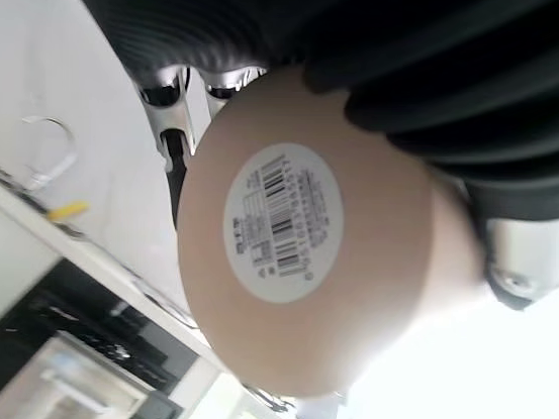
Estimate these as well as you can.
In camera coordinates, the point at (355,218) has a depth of 0.071 m.
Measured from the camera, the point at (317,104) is 0.078 m away.
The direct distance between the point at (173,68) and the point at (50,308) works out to 1.133 m.
